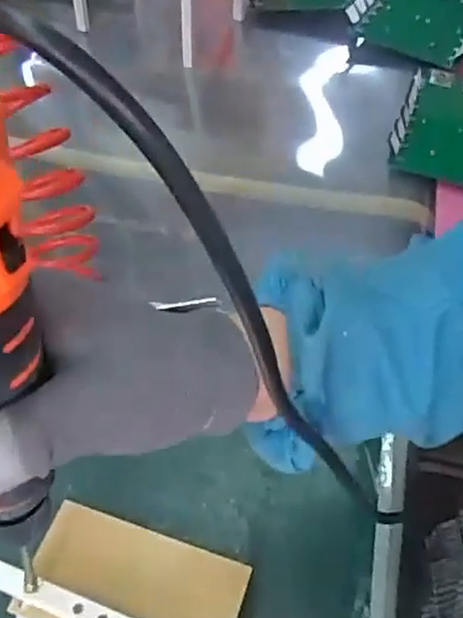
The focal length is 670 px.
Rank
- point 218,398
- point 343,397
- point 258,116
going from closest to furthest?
1. point 218,398
2. point 343,397
3. point 258,116

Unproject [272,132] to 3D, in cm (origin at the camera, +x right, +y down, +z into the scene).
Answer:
(4.7, -19.9, 73.7)

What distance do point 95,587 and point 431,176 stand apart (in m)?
0.475

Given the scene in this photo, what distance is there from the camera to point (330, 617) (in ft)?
1.539

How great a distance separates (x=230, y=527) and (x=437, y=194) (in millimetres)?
377

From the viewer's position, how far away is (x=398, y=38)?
80.6cm

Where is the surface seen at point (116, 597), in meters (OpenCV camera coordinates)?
(-0.065, 0.161, 0.404)

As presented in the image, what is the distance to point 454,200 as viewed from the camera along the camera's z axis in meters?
0.657

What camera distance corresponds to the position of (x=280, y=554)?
1.592 ft

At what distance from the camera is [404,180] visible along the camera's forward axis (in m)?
0.663

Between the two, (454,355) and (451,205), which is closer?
(454,355)

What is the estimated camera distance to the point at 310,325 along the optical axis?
11.17 inches

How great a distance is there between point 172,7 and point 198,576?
2.494 ft

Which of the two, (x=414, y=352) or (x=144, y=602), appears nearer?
(x=414, y=352)

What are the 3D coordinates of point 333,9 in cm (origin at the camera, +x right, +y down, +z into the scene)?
(13.6, -39.9, 85.5)

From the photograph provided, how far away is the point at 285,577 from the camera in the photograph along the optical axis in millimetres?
480

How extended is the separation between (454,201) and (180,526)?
0.403m

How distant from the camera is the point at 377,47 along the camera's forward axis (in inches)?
31.61

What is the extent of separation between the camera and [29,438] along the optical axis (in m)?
0.222

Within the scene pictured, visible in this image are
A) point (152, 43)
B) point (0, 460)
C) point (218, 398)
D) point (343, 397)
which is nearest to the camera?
point (0, 460)

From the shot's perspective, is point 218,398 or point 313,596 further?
point 313,596

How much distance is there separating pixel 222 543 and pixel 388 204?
0.353 meters

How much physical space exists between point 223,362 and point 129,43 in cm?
68.5
